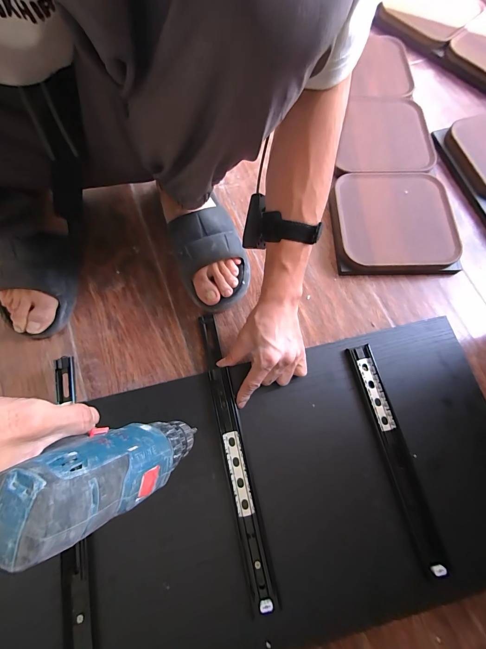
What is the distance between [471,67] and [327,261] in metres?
0.591

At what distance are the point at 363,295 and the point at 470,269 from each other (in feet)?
0.707

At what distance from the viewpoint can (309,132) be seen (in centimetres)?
29.0

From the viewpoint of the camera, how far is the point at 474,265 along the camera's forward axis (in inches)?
20.40

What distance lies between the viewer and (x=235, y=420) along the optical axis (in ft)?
1.288

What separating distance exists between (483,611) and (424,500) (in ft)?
0.478

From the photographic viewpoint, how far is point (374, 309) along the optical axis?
480mm

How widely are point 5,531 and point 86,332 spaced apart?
0.370 m

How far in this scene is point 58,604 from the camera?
32.6 cm

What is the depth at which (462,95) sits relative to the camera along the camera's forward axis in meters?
0.627

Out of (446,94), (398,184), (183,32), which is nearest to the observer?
(183,32)

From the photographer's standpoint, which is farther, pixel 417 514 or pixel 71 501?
pixel 417 514

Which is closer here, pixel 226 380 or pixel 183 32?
pixel 183 32

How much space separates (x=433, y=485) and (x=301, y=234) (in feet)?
1.194

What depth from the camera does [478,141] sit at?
1.830 feet

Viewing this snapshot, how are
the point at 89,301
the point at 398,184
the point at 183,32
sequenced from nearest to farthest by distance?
the point at 183,32, the point at 89,301, the point at 398,184

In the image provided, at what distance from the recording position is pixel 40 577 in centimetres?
32.9

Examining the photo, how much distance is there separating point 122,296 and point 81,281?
0.249ft

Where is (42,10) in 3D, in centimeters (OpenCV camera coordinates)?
(-11.0, -17.1, 15.6)

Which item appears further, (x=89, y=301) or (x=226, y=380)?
(x=89, y=301)

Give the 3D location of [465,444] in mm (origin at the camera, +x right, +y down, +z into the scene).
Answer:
(297, 160, 382)

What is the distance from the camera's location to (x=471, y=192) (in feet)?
1.772

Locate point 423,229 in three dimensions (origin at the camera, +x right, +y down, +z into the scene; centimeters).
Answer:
(31.8, -16.8, 50.4)
